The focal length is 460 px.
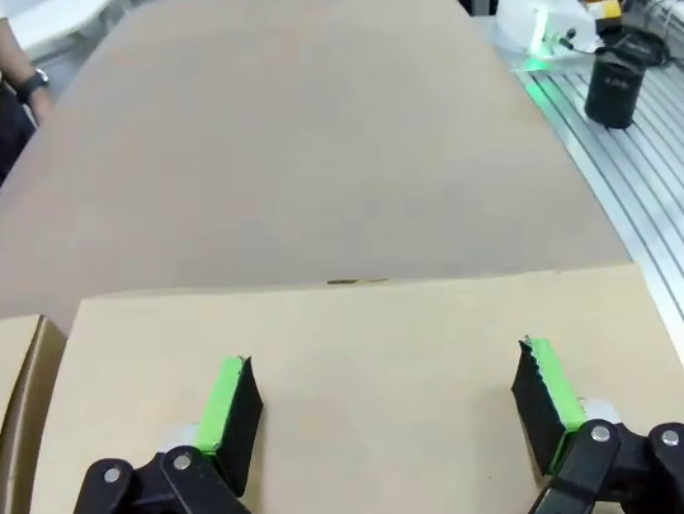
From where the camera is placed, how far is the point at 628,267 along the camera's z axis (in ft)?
0.556

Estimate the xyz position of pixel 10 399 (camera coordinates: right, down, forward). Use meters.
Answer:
(-0.148, 0.064, 0.161)

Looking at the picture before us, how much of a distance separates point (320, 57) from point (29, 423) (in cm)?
46.7

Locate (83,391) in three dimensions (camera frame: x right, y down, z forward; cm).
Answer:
(-10.4, 5.4, 15.9)

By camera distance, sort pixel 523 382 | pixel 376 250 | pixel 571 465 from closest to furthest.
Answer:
pixel 571 465, pixel 523 382, pixel 376 250

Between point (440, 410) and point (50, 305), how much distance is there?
31.6 cm

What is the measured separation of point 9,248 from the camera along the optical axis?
366 mm

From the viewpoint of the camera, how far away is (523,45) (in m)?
0.689

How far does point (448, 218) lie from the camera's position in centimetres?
32.1

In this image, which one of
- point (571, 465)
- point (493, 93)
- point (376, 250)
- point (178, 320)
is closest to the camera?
point (571, 465)

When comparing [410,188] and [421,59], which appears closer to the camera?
[410,188]

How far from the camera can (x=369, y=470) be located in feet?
0.417

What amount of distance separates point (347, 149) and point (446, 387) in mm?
275

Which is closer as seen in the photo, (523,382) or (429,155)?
(523,382)

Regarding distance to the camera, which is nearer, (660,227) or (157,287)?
(157,287)

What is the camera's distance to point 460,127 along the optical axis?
0.388 m

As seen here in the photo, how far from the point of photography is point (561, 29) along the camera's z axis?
0.647m

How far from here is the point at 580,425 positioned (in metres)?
0.093

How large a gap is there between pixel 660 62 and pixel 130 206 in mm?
916

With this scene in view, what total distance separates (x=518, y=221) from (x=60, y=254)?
0.373 meters

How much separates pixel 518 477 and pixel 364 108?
366 millimetres

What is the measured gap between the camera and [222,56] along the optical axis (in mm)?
537

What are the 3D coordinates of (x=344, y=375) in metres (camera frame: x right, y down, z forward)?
(0.001, 0.040, 0.154)
